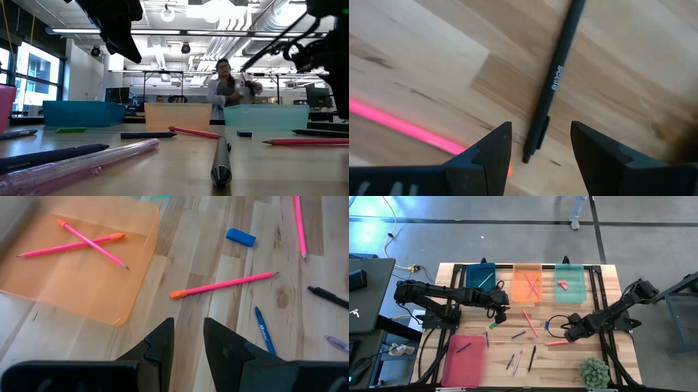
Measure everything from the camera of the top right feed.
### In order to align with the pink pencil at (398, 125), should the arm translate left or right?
left

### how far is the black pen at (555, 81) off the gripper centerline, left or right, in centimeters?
right 1.1

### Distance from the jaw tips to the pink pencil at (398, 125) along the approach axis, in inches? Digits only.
1.1

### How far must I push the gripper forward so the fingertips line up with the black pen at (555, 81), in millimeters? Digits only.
32

